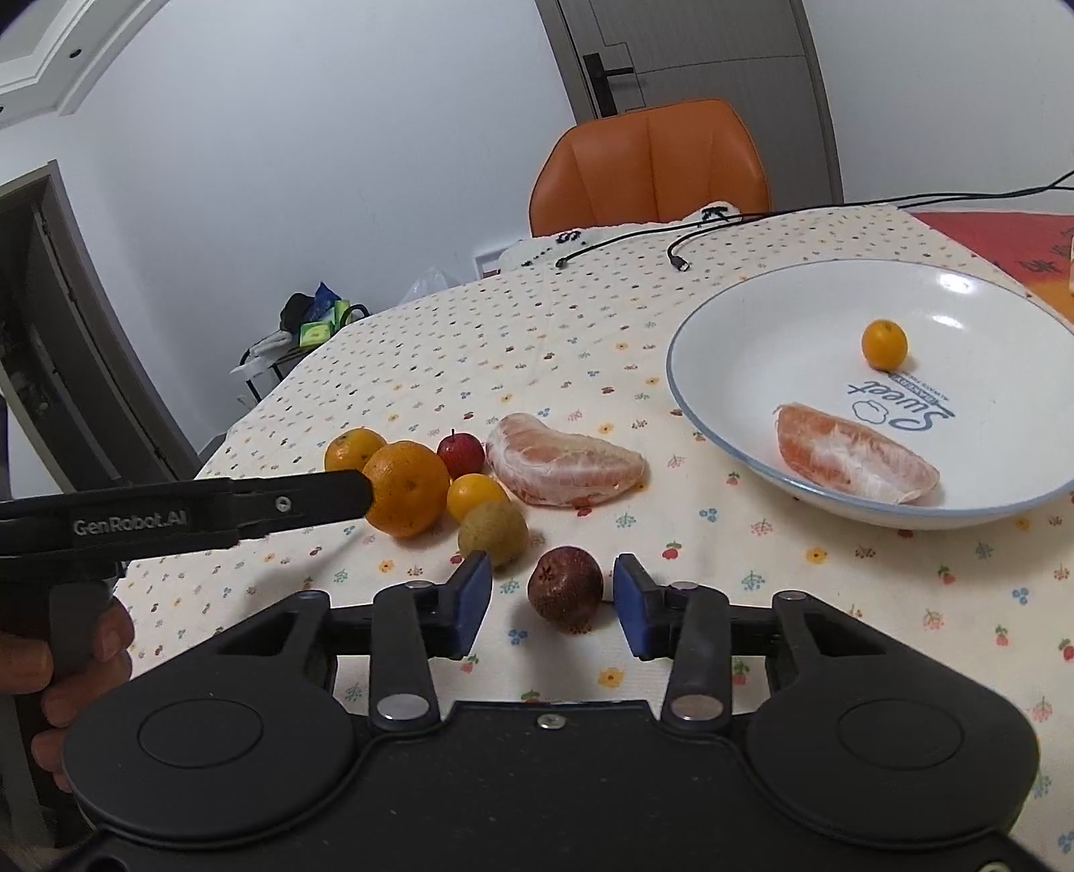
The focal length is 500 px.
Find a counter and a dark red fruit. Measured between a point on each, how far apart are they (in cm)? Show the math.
Counter: pixel (845, 576), depth ≈ 14.1 cm
Dark red fruit: pixel (565, 588), depth ≈ 15.2 cm
Offset in the image plane ≈ 9.3 cm
Depth offset = 15.2 - 14.1 = 1.1 cm
Distance = √(offset in the image plane² + depth offset²) = √(9.3² + 1.1²) = 9.4 cm
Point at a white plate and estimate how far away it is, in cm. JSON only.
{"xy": [738, 316], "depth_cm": 24.4}
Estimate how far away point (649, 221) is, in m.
0.891
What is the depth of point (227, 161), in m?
1.539
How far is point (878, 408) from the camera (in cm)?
19.1
